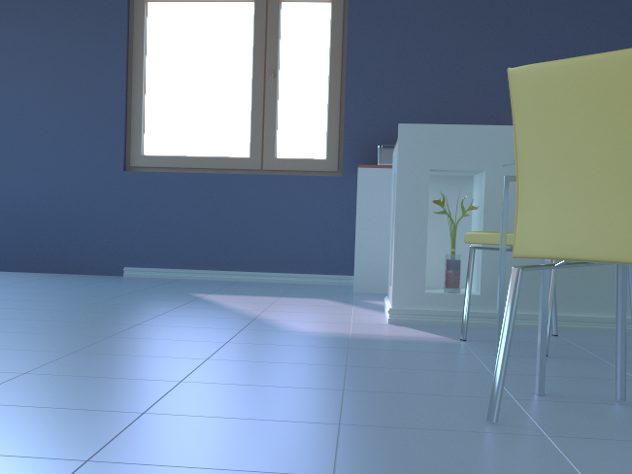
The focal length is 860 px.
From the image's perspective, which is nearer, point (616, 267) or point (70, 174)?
point (616, 267)

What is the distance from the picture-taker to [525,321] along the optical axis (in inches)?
136

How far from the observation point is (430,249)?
3824mm

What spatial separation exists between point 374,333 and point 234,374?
1046mm

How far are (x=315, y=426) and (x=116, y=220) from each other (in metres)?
4.38

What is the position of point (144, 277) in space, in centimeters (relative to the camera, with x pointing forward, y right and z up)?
(575, -116, -27)

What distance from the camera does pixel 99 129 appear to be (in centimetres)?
577

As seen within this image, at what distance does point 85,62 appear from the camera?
18.9 feet

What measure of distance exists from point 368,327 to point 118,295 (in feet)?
5.08

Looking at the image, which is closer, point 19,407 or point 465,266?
point 19,407

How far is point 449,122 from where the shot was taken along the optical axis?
565 cm

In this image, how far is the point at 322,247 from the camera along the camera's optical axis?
5.69 m

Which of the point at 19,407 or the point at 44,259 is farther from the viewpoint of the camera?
the point at 44,259

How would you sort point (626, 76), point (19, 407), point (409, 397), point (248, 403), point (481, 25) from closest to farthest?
point (626, 76), point (19, 407), point (248, 403), point (409, 397), point (481, 25)

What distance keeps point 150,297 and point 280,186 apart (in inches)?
67.0

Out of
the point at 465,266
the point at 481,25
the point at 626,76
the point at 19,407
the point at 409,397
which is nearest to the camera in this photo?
the point at 626,76

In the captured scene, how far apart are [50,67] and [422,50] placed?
2486 millimetres

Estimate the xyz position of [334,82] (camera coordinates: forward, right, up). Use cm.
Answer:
(572, 12, 102)

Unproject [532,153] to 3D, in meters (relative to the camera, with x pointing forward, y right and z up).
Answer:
(1.69, 0.42, 0.16)

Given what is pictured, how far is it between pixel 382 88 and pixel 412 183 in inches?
91.2

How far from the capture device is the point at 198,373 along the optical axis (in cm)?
215

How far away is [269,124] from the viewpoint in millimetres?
5749

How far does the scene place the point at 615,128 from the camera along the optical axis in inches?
60.6
